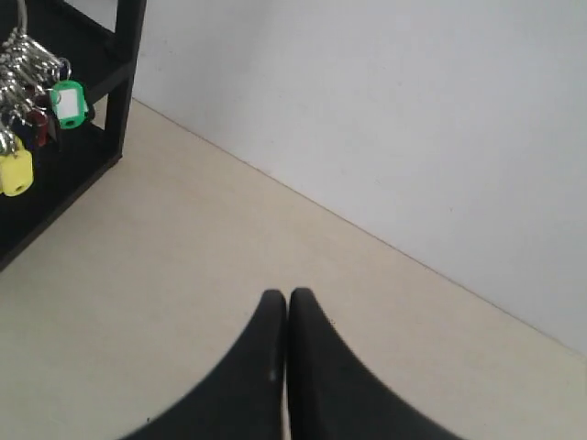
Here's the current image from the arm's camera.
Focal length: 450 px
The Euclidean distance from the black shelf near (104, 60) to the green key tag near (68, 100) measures 3.5in.
